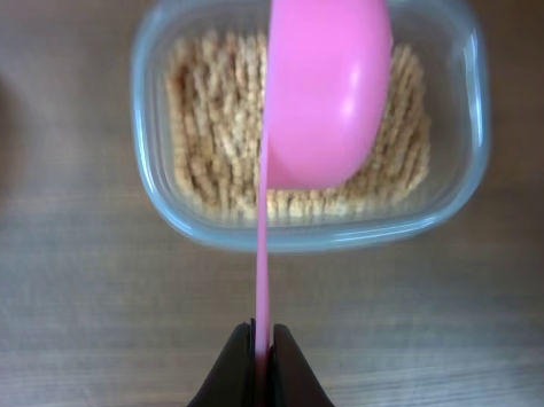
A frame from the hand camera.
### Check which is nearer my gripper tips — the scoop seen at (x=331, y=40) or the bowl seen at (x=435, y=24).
the scoop

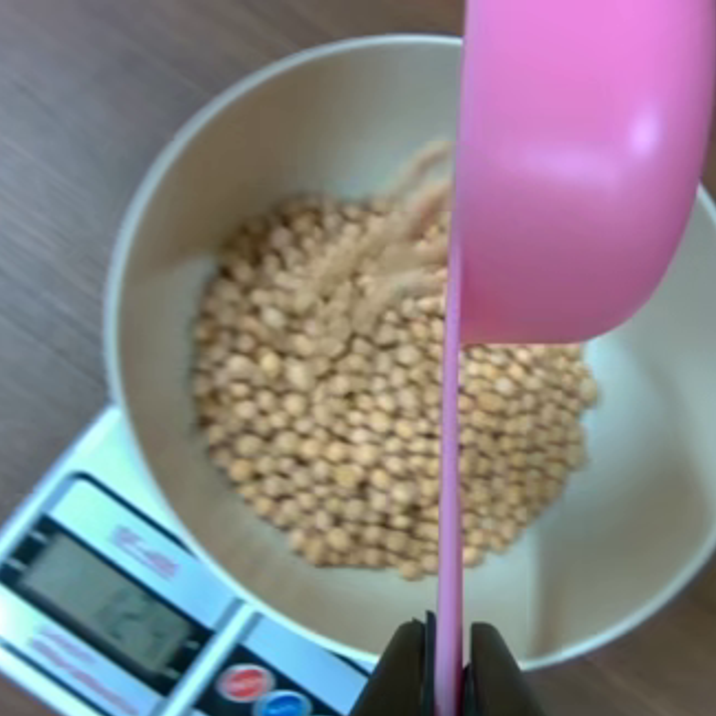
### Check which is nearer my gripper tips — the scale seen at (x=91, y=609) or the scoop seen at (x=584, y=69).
the scoop

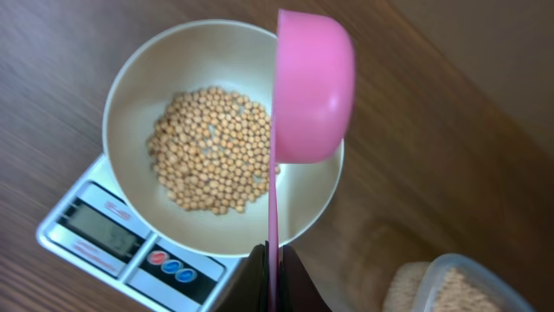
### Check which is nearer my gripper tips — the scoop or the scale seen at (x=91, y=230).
the scoop

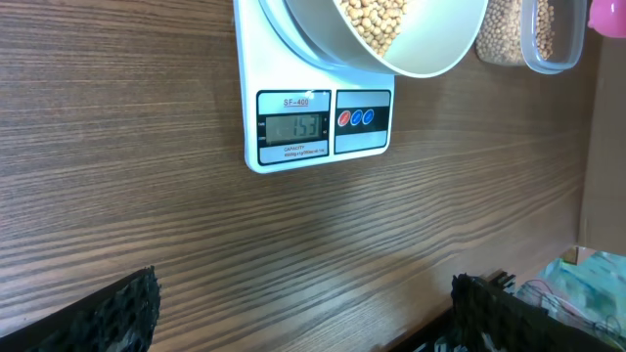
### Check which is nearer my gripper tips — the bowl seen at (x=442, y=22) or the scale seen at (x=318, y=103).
the scale

